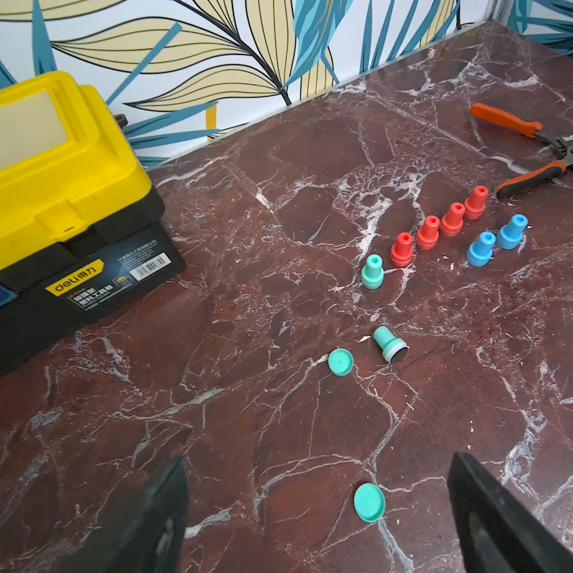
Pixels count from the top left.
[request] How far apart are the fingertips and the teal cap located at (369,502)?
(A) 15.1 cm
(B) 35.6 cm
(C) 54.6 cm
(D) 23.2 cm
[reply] (D) 23.2 cm
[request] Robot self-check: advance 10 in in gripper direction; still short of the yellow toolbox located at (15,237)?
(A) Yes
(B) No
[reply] (B) No
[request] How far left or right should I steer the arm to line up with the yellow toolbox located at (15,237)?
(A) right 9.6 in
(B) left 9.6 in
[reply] (B) left 9.6 in
